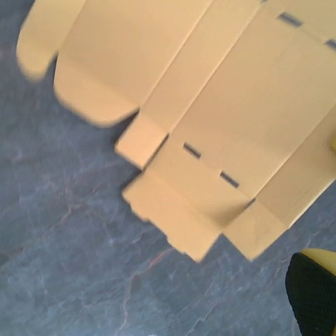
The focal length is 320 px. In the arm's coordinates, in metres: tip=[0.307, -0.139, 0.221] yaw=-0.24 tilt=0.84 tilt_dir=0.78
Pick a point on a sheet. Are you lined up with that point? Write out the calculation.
Sheet: at (223, 69)
Going straight down, the gripper lands at: (11, 237)
Offset right in the image ≈ 0.155 m
Offset up in the image ≈ 0.144 m
Image right, in the arm's axes = (cos(yaw), sin(yaw)) = (cos(-0.24), sin(-0.24)) = (0.971, -0.238)
Image up, in the arm's axes = (-sin(yaw), cos(yaw)) = (0.238, 0.971)
Move = offset right * image right + offset up * image up = 0.155 * (0.971, -0.238) + 0.144 * (0.238, 0.971) = (0.185, 0.103) m
New position = tip + move = (0.307, -0.139) + (0.185, 0.103) = (0.492, -0.036) m
Distance to move = sqrt(0.185^2 + 0.103^2) = 0.212 m
Lined up (within 0.02 m)? 0.212 >= 0.02, so no
